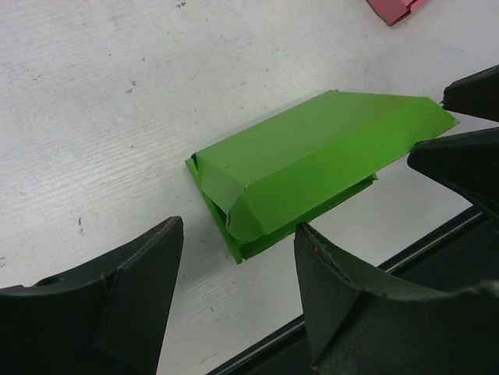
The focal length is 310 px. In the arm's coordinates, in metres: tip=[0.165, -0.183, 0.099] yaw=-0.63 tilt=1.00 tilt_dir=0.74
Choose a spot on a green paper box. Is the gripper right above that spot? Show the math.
Green paper box: pixel (276, 175)
Spot straight below the gripper: (237, 226)
Gap right in the picture ≈ 0.012 m
Gap up in the picture ≈ 0.023 m
Picture right, in the arm's axes = (cos(yaw), sin(yaw)) = (cos(-0.63), sin(-0.63)) = (0.808, -0.589)
Picture up, in the arm's axes = (-sin(yaw), cos(yaw)) = (0.589, 0.808)
Move = gap right · picture right + gap up · picture up = 0.012 · (0.808, -0.589) + 0.023 · (0.589, 0.808) = (0.023, 0.012) m
Goal = tip + move = (0.165, -0.183) + (0.023, 0.012) = (0.188, -0.171) m
Distance to move = √(0.023² + 0.012²) = 0.026 m
Lined up (within 0.02 m)? 0.026 ≥ 0.02, so no
